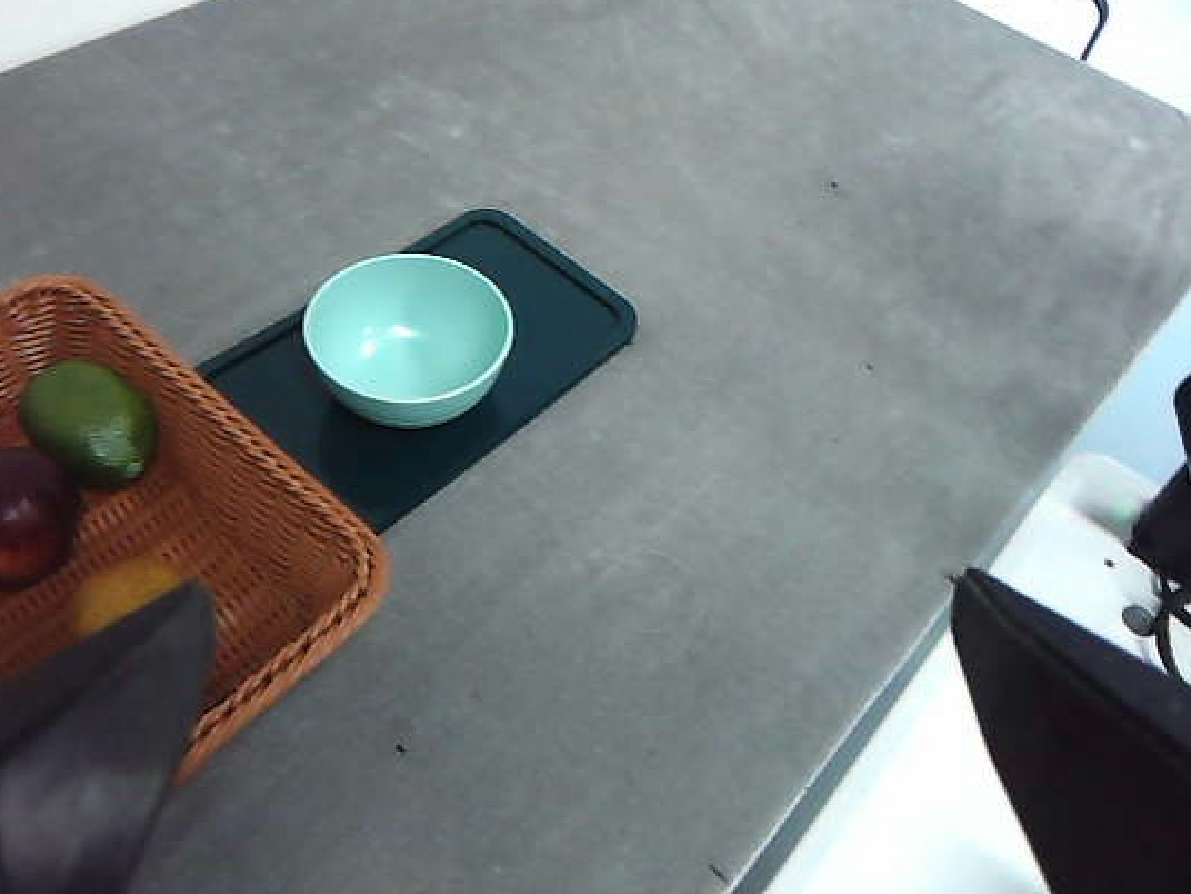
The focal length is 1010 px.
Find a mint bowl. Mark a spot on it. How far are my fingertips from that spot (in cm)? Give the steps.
Where the fingertips would meet: at (596, 604), depth: about 12.3 cm
Mint bowl: at (409, 339), depth: about 65.3 cm
Forward = object depth - fingertip depth = 65.3 - 12.3 = 53.0 cm
Right of the fingertips: about -11.6 cm
Down from the fingertips: about -4.4 cm
Total distance = sqrt(forward^2 + right^2 + down^2) = sqrt(53.0^2 + (-11.6)^2 + (-4.4)^2) = 54.4 cm
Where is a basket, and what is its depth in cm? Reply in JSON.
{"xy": [292, 532], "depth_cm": 51.1}
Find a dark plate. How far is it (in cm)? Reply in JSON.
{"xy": [552, 303], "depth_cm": 69.7}
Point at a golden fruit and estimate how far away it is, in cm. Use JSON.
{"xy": [89, 423], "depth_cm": 51.7}
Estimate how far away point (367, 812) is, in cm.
46.6
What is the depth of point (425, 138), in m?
0.807
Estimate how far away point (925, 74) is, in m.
0.953
